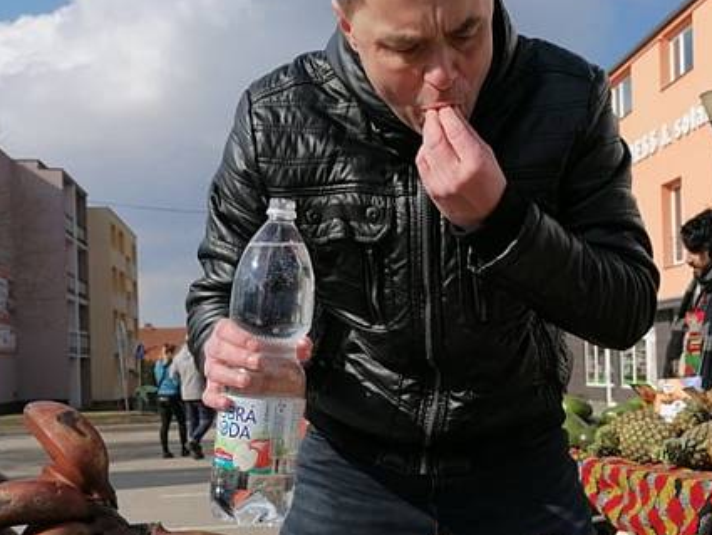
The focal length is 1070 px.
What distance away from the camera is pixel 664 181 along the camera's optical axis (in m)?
25.9

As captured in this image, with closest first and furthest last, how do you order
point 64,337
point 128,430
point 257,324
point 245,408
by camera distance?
point 245,408, point 257,324, point 128,430, point 64,337

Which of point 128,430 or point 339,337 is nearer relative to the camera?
point 339,337

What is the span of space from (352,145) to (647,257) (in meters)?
0.65

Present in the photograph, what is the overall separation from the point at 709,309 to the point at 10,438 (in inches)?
945

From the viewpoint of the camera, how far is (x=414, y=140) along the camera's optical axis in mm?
2208

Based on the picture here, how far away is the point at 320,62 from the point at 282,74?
0.32 feet

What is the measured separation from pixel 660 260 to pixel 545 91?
25.9 metres

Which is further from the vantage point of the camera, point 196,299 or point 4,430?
point 4,430

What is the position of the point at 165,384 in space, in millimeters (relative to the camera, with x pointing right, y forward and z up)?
(-3014, 17274, -1874)

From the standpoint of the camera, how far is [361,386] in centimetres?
229

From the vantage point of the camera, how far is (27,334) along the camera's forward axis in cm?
5785

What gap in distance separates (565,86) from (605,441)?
9.79 ft

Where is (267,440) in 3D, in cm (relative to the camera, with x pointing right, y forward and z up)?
(-18, 220, -35)

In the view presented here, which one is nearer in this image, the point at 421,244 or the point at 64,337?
the point at 421,244

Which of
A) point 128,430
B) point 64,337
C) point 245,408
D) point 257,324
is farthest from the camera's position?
point 64,337

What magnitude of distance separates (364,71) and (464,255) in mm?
416

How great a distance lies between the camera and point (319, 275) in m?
2.29

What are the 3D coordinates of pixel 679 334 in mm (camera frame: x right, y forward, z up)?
(1887, 6093, -386)

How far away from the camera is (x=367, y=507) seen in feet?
7.87

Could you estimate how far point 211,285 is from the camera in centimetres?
240

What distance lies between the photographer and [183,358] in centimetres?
1506

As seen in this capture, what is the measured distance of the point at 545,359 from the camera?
2.32 metres
